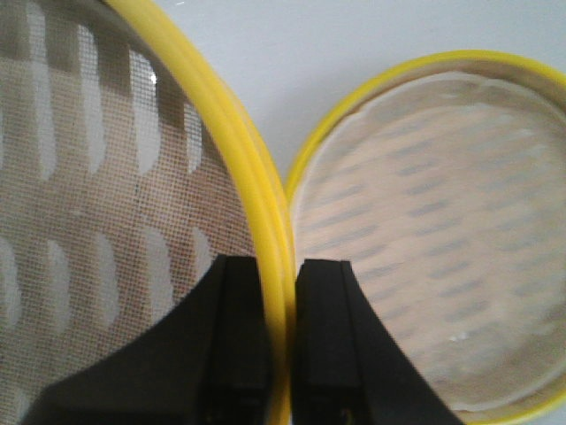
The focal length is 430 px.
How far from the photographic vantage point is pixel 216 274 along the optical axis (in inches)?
4.02

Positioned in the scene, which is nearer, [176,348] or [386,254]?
[176,348]

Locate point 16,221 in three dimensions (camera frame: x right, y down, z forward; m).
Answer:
(-0.094, 0.010, 0.154)

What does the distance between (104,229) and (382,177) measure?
18.3 centimetres

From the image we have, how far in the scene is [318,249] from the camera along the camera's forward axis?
0.899ft

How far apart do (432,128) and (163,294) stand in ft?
0.691

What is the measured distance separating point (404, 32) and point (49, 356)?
0.303m

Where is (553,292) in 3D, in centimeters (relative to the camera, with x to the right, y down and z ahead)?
(17.0, 6.3, 27.5)

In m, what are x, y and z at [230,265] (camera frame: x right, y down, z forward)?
(-0.013, 0.018, 0.108)

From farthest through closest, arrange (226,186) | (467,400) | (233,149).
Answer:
(467,400) > (226,186) > (233,149)

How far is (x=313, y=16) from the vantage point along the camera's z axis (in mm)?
328

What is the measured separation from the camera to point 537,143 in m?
0.285

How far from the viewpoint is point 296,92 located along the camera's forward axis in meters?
0.319

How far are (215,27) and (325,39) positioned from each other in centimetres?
8.2

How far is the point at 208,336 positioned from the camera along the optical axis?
0.258ft

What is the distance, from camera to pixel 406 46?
1.069 ft

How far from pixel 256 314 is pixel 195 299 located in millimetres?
13

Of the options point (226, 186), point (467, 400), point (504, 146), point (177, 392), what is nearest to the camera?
point (177, 392)

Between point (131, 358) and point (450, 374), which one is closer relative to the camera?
point (131, 358)

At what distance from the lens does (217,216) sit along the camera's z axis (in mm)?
139

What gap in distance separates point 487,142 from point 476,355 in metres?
0.135

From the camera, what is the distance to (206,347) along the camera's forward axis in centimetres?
7.6
